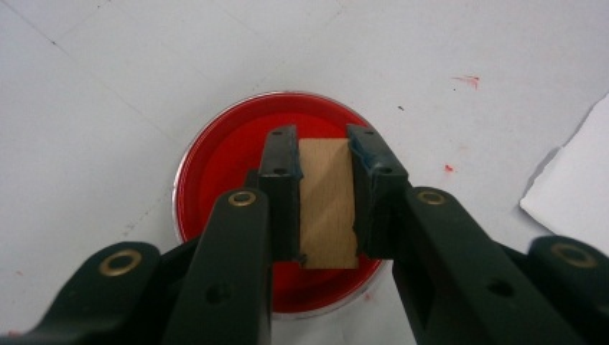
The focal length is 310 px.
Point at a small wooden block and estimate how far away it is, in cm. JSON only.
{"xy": [328, 240], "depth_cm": 9.1}
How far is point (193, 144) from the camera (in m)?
0.11
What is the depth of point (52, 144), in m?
0.12
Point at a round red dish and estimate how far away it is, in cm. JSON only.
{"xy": [224, 151], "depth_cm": 11.1}
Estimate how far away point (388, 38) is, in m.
0.14
